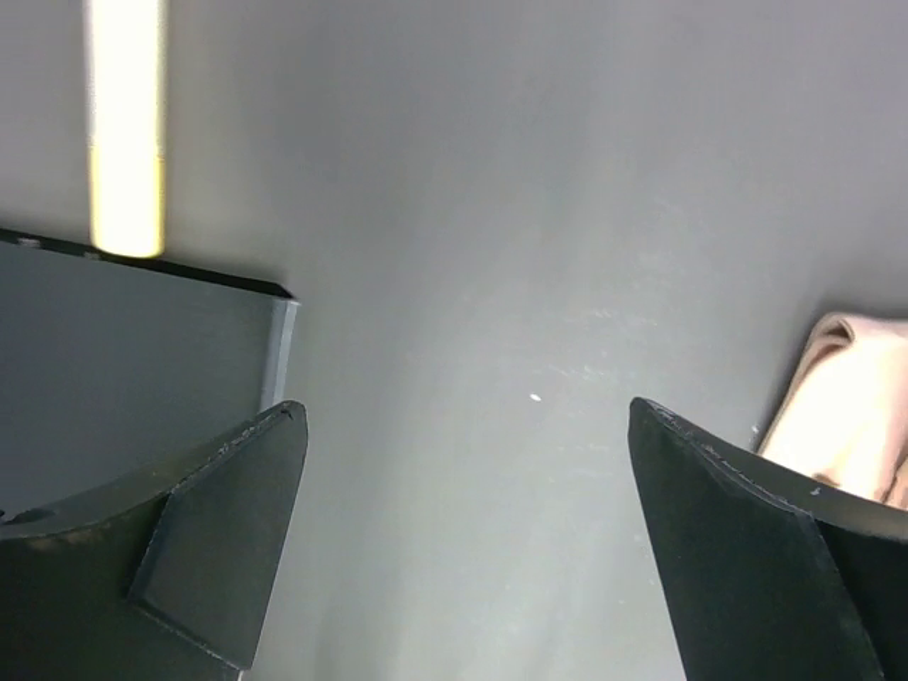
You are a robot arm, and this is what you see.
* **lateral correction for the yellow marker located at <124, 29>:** left
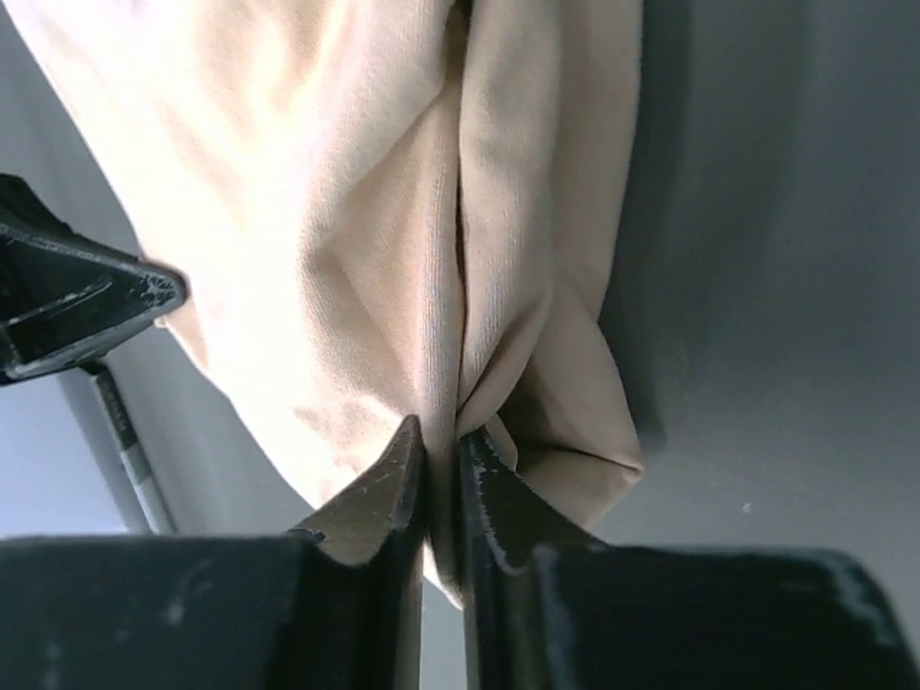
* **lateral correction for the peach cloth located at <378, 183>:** left
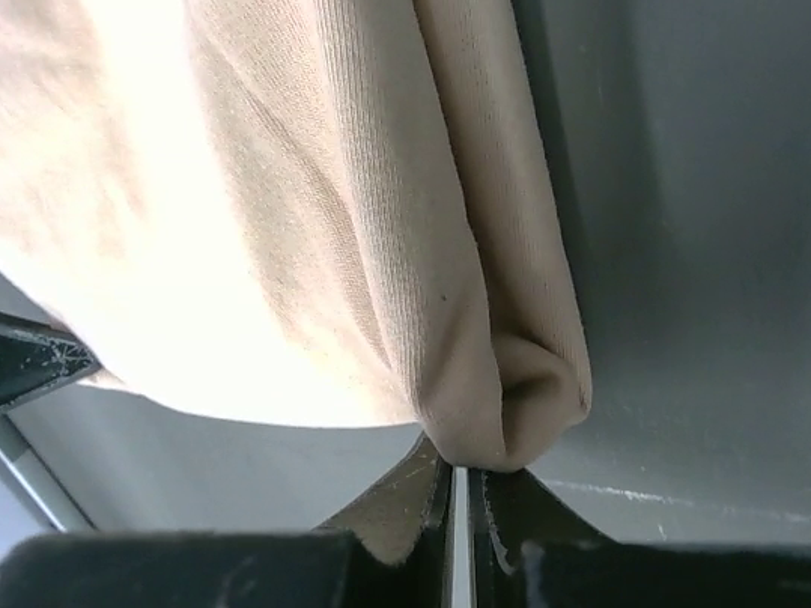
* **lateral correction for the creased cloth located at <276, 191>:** left
